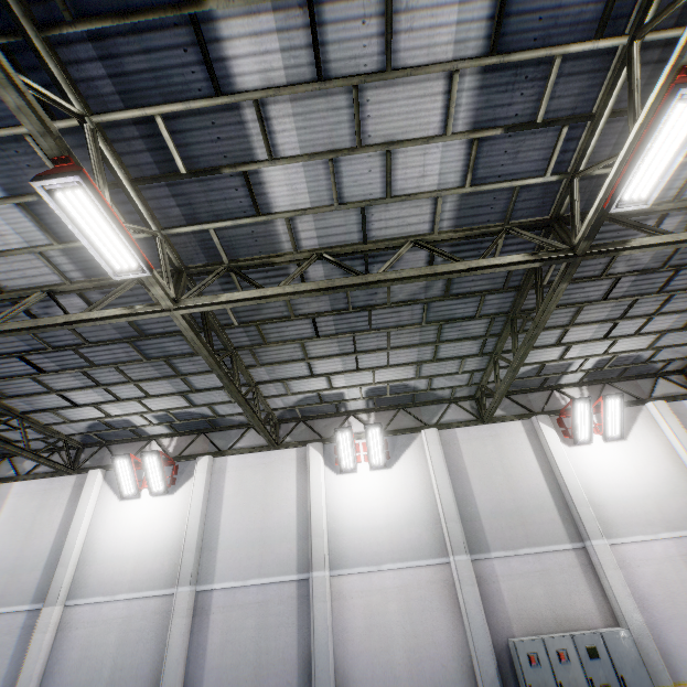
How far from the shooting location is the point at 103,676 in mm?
9493

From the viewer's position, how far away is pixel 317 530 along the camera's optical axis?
1083 cm

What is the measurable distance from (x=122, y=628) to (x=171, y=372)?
742cm

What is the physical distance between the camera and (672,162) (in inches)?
188

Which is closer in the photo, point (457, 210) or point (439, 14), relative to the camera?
point (439, 14)

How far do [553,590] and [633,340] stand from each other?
25.6 ft

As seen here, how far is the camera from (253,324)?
884cm

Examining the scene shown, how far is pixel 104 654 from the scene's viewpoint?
385 inches

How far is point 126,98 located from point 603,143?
7510 mm

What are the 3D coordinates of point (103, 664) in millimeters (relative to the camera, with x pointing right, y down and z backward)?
(-6573, 8780, -9644)

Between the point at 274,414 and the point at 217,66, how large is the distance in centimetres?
1039

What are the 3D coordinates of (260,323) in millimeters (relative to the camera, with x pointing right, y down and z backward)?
(-2060, -496, -8834)

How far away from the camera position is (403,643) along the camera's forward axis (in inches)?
364

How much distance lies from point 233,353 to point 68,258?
4.03 m

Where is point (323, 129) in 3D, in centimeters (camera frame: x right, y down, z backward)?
(-30, -329, -546)

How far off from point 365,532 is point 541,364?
312 inches

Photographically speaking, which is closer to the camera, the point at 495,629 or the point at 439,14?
the point at 439,14

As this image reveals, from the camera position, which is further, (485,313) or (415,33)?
(485,313)

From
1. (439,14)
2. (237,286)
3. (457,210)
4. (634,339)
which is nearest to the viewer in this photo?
(439,14)

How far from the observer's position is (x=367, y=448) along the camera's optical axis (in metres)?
11.7

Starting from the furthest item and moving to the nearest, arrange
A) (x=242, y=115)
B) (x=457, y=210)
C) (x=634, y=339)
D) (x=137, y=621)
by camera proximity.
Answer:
(x=634, y=339) > (x=137, y=621) > (x=457, y=210) > (x=242, y=115)

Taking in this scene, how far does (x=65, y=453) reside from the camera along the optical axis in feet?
42.4

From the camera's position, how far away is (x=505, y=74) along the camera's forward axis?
16.6 feet
